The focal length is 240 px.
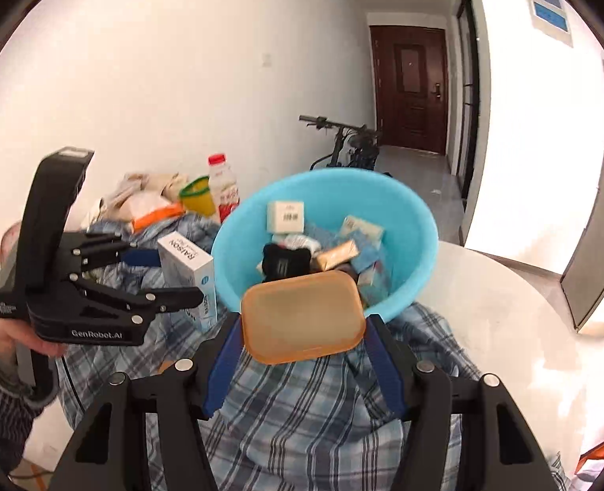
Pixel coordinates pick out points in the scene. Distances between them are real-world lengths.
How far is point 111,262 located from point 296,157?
1.659 metres

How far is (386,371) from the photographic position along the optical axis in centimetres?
7.4

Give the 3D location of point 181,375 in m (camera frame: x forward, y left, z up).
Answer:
(0.063, 0.039, -0.041)

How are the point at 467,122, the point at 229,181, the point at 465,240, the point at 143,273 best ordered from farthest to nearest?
the point at 467,122 > the point at 465,240 > the point at 229,181 > the point at 143,273

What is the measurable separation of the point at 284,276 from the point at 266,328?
0.207m

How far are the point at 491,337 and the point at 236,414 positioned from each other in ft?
1.265

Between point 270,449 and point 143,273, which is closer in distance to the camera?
point 270,449

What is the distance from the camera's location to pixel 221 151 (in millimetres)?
1063

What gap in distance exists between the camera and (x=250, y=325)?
0.358ft

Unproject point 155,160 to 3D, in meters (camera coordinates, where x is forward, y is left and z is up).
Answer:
(0.761, 0.553, 0.329)

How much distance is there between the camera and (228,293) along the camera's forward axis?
269 mm

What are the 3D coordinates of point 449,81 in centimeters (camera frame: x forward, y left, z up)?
(256.8, -222.8, 253.5)

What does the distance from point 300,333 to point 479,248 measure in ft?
5.879

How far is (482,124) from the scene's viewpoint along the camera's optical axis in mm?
1057

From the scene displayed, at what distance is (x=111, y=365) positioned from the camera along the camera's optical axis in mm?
280

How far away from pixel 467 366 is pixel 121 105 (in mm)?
1080

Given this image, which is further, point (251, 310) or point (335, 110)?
point (335, 110)

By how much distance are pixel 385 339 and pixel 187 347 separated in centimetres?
33.8

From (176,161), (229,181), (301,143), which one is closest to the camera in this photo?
(229,181)

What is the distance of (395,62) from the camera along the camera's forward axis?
282.5 centimetres

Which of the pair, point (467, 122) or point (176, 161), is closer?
point (176, 161)

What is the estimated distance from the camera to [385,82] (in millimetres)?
3114

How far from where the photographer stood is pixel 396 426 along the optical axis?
0.601 feet
